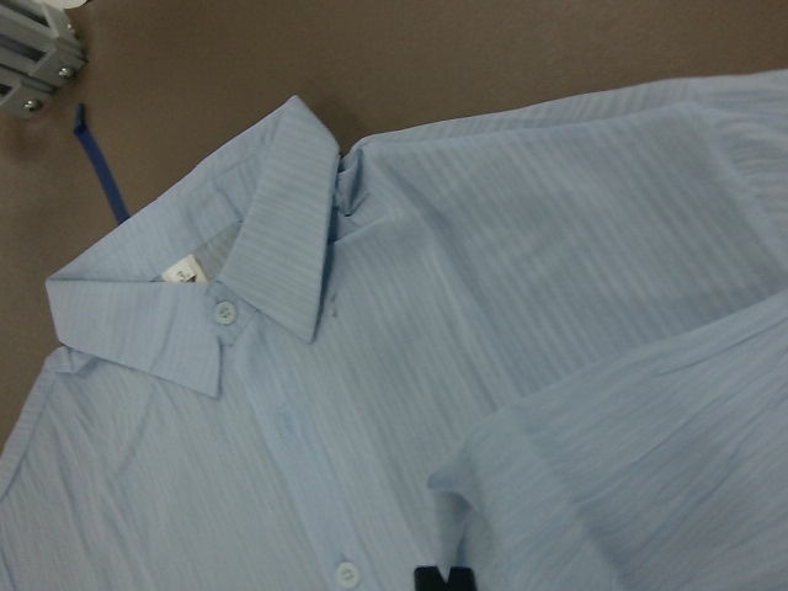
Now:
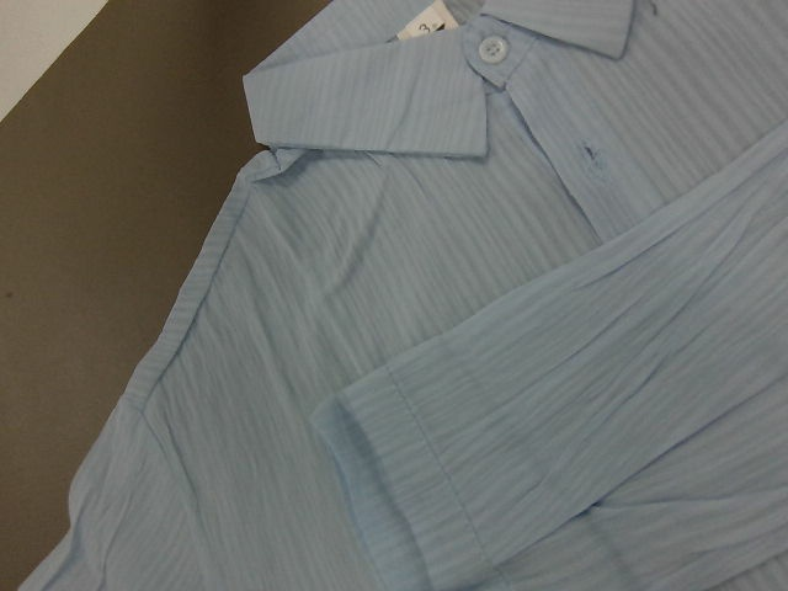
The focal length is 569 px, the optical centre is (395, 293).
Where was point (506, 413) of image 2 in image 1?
out of view
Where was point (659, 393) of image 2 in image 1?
out of view
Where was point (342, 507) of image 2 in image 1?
out of view
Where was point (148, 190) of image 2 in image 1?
out of view
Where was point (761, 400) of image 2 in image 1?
out of view
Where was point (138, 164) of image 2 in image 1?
out of view
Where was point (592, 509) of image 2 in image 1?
out of view
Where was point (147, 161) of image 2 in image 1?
out of view
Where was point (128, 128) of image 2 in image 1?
out of view
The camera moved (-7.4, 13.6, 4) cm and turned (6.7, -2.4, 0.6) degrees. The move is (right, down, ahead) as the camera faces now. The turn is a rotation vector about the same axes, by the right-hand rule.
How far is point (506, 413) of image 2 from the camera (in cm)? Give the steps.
Same point in image 1: out of view, so can't triangulate
Depth by eye ≈ 22.6 cm
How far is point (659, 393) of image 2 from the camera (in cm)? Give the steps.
Same point in image 1: out of view, so can't triangulate
Depth by eye ≈ 20.6 cm
